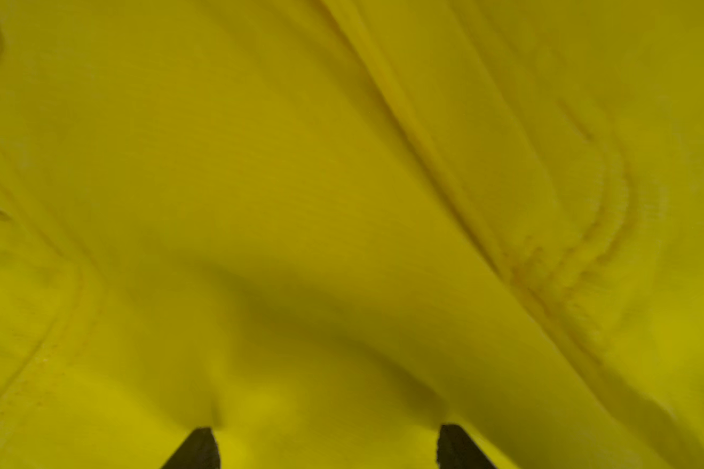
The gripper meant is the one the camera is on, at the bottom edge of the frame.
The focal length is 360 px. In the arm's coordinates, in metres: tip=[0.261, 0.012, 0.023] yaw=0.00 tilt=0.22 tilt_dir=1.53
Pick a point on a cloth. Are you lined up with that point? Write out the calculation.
Cloth: at (428, 93)
Where the gripper would land: (317, 438)
Gap right in the picture ≈ 0.025 m
Gap up in the picture ≈ 0.083 m
Picture right, in the arm's axes = (cos(yaw), sin(yaw)) = (cos(0.00), sin(0.00)) = (1.000, 0.000)
Picture up, in the arm's axes = (-sin(yaw), cos(yaw)) = (0.000, 1.000)
Move = gap right × picture right + gap up × picture up = 0.025 × (1.000, 0.000) + 0.083 × (0.000, 1.000) = (0.025, 0.083) m
Goal = tip + move = (0.261, 0.012) + (0.025, 0.083) = (0.286, 0.095) m
Distance to move = √(0.025² + 0.083²) = 0.087 m
Lined up (within 0.02 m)? 0.087 ≥ 0.02, so no
